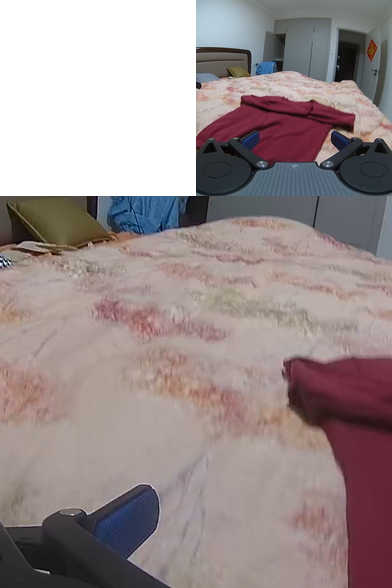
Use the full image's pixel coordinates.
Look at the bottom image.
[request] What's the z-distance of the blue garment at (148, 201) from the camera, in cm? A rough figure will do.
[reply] 258 cm
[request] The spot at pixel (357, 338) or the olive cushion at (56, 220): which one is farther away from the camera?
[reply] The olive cushion at (56, 220)
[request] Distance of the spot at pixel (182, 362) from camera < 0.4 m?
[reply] No
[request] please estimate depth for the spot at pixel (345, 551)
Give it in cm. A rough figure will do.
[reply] 26 cm
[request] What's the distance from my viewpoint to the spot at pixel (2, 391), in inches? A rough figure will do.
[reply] 17 in
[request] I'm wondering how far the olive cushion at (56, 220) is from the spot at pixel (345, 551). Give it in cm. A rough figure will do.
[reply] 177 cm
